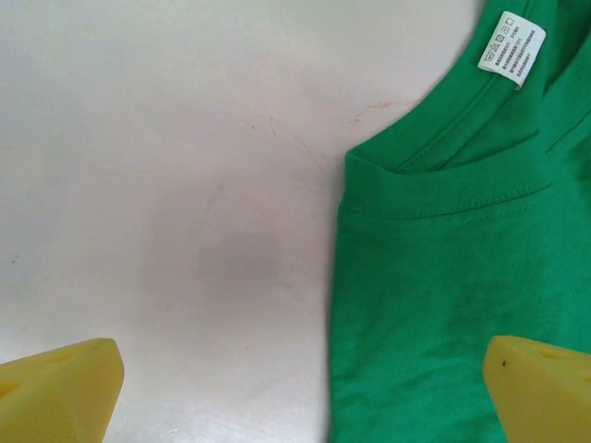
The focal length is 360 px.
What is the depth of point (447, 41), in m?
0.162
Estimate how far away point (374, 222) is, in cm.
14.7
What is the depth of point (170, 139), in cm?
13.9
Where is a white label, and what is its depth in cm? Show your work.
Location: (515, 41)
Edge pixels: (491, 38), (534, 59)
Size in the image = √((534 − 491)² + (59 − 38)²) = 48 px
True size ≈ 2.3 cm
Depth = focal length × true size / size in the image = 360 × 2.3 / 48 = 17.2 cm
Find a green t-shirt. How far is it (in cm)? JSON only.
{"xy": [464, 233], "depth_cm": 15.2}
